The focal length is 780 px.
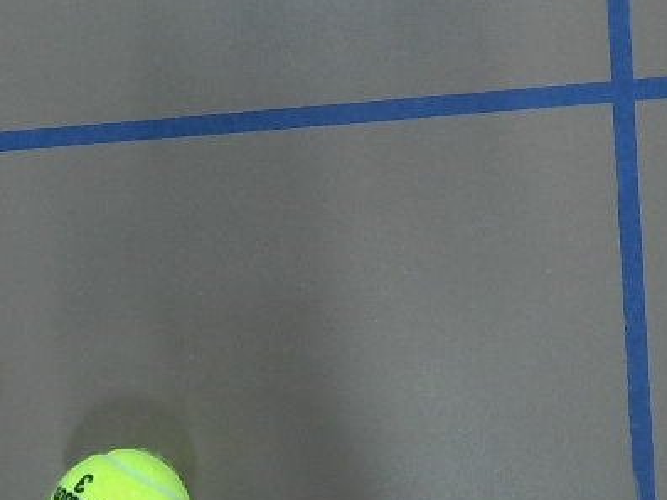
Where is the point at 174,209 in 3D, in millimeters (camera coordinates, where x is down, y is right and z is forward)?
(-21, -81, 392)

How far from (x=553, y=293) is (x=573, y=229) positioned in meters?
0.032

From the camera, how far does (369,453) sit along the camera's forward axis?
1.277 feet

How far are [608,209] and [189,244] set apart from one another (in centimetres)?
20.6

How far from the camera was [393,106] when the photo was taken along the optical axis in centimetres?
38.5

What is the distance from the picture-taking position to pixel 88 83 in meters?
0.392

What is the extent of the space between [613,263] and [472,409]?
0.098m

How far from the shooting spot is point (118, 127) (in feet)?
1.287

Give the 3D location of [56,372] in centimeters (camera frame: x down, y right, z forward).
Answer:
(6.4, -14.4, 39.6)

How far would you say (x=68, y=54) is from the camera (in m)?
0.392

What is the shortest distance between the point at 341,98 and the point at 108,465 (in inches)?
8.15

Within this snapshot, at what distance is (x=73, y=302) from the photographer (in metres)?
0.395

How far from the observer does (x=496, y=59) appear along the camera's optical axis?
1.254 feet

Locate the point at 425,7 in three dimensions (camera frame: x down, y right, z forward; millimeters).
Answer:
(-118, 45, 383)

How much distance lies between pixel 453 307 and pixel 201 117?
158mm

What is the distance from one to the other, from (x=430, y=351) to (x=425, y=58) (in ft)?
0.472

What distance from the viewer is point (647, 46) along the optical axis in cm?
37.8

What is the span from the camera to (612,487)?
1.260 ft
